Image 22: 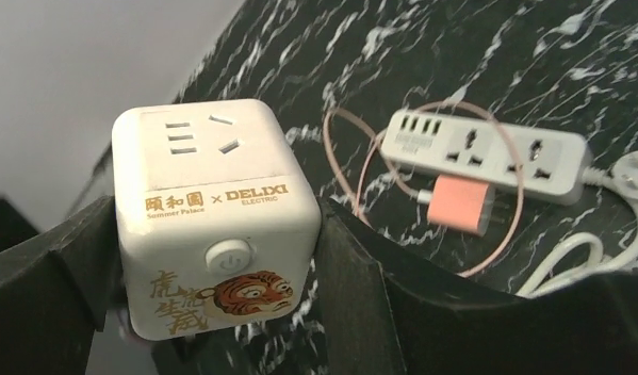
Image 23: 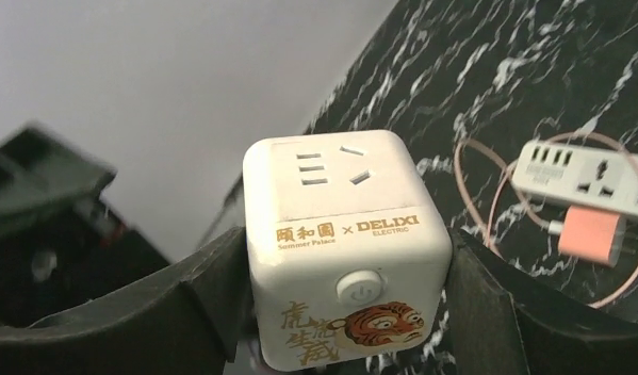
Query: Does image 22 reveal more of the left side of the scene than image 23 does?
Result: No.
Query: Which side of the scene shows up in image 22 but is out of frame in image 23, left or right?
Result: Right.
